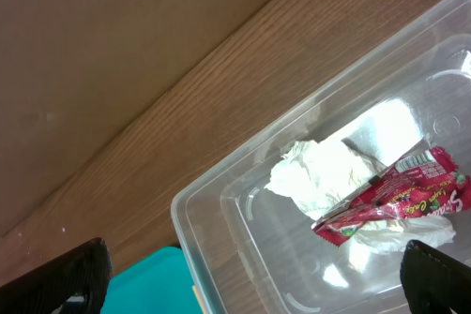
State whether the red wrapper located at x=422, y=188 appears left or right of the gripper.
right
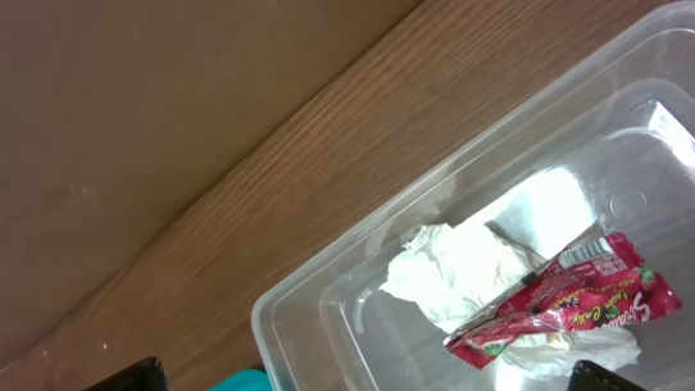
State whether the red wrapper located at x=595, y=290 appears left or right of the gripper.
right
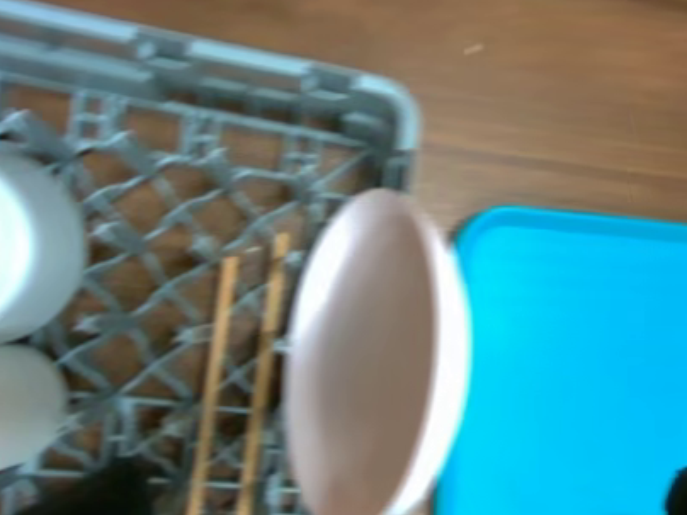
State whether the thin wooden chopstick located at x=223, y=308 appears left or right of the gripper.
left
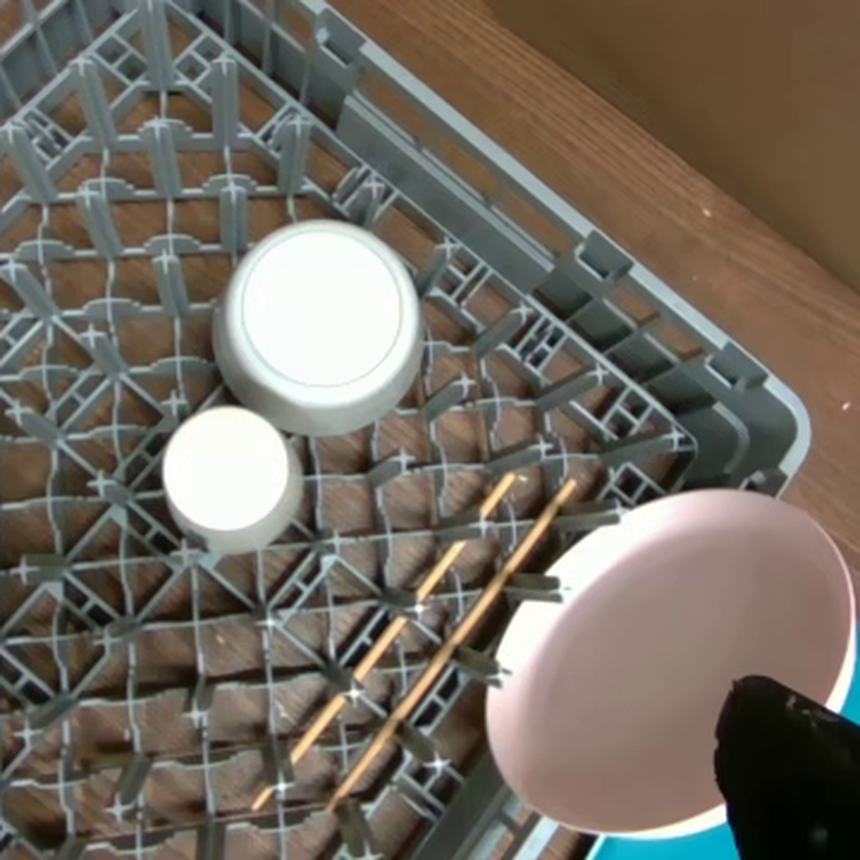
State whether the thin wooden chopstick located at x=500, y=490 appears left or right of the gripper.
right
